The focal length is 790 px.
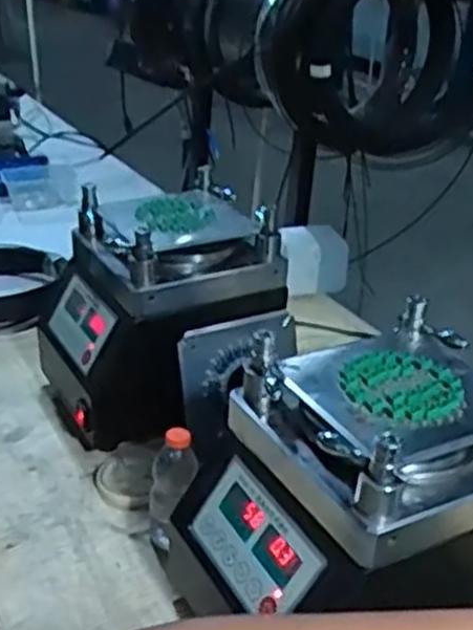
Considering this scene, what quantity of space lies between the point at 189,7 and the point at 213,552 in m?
1.099

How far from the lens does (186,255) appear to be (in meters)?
0.979

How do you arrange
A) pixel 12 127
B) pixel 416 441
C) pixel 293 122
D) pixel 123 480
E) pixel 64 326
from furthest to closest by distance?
1. pixel 12 127
2. pixel 293 122
3. pixel 64 326
4. pixel 123 480
5. pixel 416 441

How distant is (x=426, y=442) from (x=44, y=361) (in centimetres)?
74.1

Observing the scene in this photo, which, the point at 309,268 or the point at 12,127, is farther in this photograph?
the point at 12,127

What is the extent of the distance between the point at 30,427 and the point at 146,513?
0.255 metres

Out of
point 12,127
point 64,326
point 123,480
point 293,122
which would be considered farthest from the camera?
point 12,127

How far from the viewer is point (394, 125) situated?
5.073 feet

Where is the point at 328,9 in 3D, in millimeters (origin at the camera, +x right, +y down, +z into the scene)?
(140, -464, 1267)

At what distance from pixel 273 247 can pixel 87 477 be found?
14.74 inches

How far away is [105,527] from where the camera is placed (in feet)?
2.983

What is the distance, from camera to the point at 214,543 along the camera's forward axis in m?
0.720

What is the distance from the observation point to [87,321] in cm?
101.8

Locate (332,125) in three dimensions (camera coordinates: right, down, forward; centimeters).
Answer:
(17.4, -34.3, 149.1)

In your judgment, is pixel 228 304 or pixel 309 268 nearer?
pixel 228 304

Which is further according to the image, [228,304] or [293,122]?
[293,122]

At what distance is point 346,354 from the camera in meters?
0.721

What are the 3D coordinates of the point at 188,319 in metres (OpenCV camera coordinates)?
(-0.060, 0.006, 0.991)

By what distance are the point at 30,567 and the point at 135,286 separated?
340mm

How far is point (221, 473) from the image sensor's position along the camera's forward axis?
726 millimetres

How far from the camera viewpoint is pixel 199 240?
996 mm

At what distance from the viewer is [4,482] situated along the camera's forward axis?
0.980m

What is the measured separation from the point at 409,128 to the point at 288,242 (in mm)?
368
